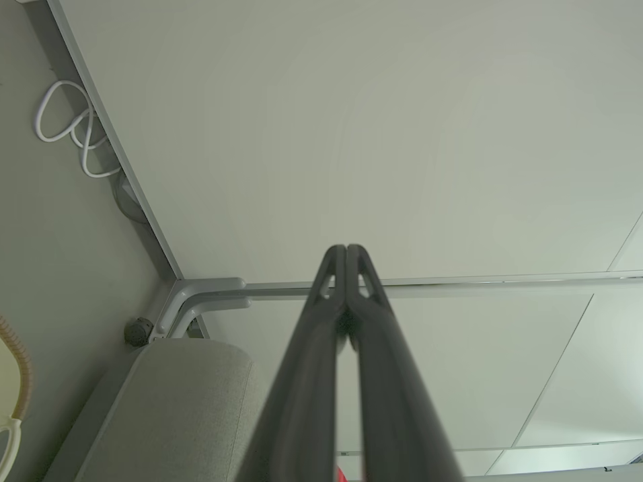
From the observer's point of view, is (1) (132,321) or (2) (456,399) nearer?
(1) (132,321)

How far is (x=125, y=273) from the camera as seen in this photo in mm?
821

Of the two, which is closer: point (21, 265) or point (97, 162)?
point (21, 265)

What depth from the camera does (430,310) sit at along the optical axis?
0.948 m

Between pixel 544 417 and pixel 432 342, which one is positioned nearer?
pixel 432 342

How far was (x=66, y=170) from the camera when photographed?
2.189ft

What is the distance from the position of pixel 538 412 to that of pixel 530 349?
0.484 meters

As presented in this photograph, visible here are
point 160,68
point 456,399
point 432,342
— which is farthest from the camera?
point 456,399

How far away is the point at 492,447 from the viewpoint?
58.17 inches

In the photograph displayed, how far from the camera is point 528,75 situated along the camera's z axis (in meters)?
0.553

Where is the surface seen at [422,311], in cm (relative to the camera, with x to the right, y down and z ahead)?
(29.8, 20.9, 95.0)

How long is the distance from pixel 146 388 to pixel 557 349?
1175mm

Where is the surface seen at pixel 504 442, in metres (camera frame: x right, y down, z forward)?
(0.851, 0.943, 1.447)

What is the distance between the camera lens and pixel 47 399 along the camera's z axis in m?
0.605

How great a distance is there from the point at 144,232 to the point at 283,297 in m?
0.401

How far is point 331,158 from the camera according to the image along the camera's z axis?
0.684 meters

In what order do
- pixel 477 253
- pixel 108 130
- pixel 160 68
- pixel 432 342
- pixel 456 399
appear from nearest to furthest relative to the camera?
pixel 160 68
pixel 108 130
pixel 477 253
pixel 432 342
pixel 456 399

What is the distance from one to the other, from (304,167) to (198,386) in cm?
46.8

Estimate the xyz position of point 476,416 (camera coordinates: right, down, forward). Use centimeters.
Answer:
(64.2, 73.0, 130.8)

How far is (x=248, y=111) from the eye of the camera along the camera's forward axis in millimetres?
636

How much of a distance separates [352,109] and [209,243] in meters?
0.478

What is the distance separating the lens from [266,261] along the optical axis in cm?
87.5

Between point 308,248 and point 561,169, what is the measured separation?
0.607 metres
